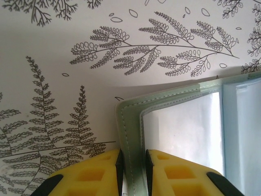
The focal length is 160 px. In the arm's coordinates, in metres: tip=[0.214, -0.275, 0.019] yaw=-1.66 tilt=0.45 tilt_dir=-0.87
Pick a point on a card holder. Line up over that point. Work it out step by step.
Card holder: pixel (171, 96)
Going straight down, the gripper lands at: (134, 155)
Error right in the image: about 0.025 m
Error up in the image: about 0.034 m
Image right, in the arm's axes = (cos(yaw), sin(yaw)) = (cos(-1.66), sin(-1.66)) = (-0.089, -0.996)
Image up, in the arm's axes = (-sin(yaw), cos(yaw)) = (0.996, -0.089)
Move = error right * image right + error up * image up = 0.025 * (-0.089, -0.996) + 0.034 * (0.996, -0.089) = (0.032, -0.028) m
Goal = tip + move = (0.214, -0.275) + (0.032, -0.028) = (0.246, -0.303) m
Length of the move = sqrt(0.032^2 + (-0.028)^2) = 0.043 m
Lined up to begin with (within 0.02 m)? 0.043 >= 0.02, so no
